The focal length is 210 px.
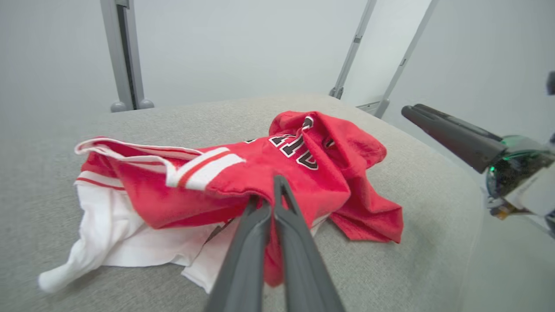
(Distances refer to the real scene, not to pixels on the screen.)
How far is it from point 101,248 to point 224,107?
0.329m

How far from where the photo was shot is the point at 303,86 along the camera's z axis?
3.558ft

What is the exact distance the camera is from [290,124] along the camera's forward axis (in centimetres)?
23.9

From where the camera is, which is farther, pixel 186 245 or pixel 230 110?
pixel 230 110

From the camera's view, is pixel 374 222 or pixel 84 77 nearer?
pixel 374 222

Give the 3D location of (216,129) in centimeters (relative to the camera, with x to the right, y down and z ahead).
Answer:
(-9.7, -4.1, 34.1)

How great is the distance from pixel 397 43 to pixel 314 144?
1.500 metres

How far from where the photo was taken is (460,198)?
1.208 feet

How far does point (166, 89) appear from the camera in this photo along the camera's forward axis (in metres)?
0.670

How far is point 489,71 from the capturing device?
2.730 feet

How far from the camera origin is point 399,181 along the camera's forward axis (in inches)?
14.27

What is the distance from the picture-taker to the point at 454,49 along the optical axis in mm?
925

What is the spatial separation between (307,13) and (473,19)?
26.91 inches

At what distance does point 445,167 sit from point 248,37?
2.310 feet

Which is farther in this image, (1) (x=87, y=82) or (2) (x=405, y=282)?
(1) (x=87, y=82)

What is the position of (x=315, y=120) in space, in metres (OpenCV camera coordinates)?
(0.042, -0.039, 0.240)

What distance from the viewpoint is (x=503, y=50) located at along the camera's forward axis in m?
0.779

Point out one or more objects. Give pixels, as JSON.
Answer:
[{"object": "cloth", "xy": [241, 178]}]
